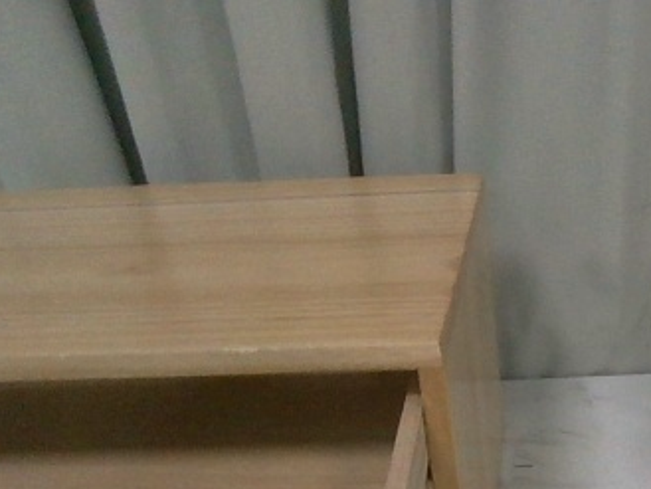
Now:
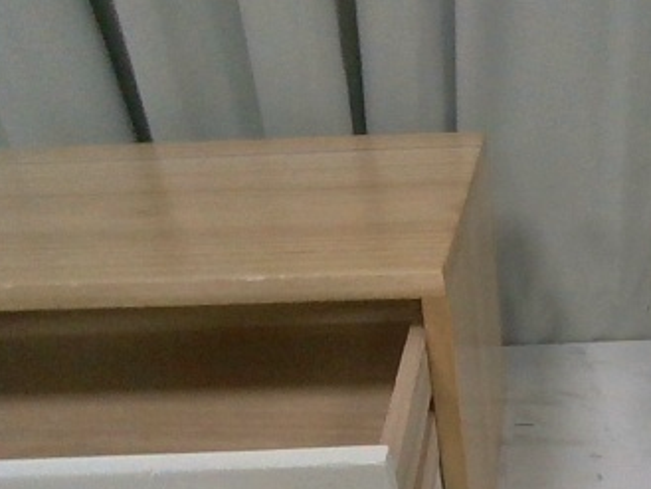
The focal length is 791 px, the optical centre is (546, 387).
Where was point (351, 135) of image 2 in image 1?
[347, 177]
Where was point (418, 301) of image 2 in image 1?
[414, 372]
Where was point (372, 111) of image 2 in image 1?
[369, 148]
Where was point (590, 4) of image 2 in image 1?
[590, 44]
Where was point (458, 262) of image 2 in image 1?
[456, 323]
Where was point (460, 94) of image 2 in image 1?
[458, 133]
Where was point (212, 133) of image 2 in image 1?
[207, 173]
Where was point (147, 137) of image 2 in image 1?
[141, 178]
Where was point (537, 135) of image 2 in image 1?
[536, 173]
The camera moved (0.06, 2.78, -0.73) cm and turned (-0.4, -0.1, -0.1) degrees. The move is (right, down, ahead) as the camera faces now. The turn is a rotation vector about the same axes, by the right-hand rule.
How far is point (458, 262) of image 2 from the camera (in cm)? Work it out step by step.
In image 1: (456, 323)
Lens distortion: small
With the camera's turn undone = (456, 323) rotated by (0.4, 0.1, 0.1) degrees = (457, 317)
Disparity in y = 317 - 262 = 55 px
Pixels from centre = 317 - 387 = -70 px
Depth = (focal length · move down - pixels from centre · move ahead) / disparity = (791 · 2.78 - (-70) · (-0.73)) / 55 = (2198.98 - 51.1) / 55 = 2147.88 / 55 = 39.1 cm
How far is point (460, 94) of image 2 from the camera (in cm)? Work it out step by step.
In image 1: (458, 133)
Lens distortion: small
With the camera's turn undone = (458, 133) rotated by (0.4, 0.1, 0.1) degrees = (460, 127)
Disparity in y = 127 - 94 = 33 px
Pixels from centre = 127 - 387 = -260 px
Depth = (focal length · move down - pixels from centre · move ahead) / disparity = (791 · 2.78 - (-260) · (-0.73)) / 33 = (2198.98 - 189.8) / 33 = 2009.18 / 33 = 60.9 cm
